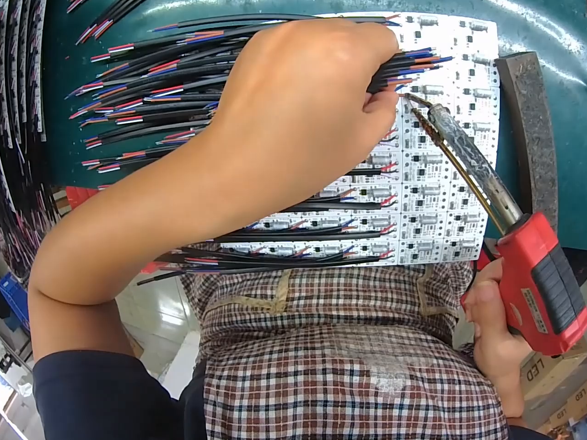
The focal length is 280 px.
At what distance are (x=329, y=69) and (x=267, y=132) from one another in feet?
0.116

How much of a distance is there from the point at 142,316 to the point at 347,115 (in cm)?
215.0

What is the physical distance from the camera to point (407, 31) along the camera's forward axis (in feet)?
0.483

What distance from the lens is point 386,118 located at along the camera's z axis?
0.142 m

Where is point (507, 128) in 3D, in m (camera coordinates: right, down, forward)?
(0.164, -0.070, 0.162)

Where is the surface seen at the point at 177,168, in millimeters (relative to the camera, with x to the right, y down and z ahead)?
(-56, -24, 127)

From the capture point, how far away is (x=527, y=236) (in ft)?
0.346

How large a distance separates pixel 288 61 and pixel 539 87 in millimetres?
181

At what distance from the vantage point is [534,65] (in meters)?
0.119

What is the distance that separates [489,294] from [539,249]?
0.059 meters

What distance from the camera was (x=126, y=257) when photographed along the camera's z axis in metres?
0.135

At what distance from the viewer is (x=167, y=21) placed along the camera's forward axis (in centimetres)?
16.6

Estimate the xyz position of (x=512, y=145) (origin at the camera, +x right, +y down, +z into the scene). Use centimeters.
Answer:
(17.2, -5.8, 16.7)

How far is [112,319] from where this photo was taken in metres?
0.191

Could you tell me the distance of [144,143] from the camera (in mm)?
221

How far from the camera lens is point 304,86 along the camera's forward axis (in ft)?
0.329
